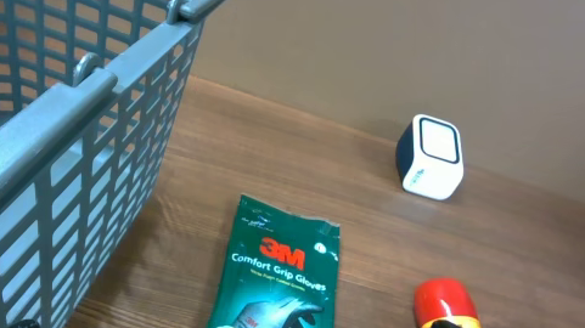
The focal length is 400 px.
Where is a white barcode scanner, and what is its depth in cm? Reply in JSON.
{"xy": [429, 164], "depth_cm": 62.0}
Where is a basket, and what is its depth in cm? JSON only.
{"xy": [20, 77], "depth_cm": 46.4}
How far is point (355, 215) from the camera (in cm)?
57.8
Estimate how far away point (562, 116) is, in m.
0.678
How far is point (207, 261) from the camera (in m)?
0.448
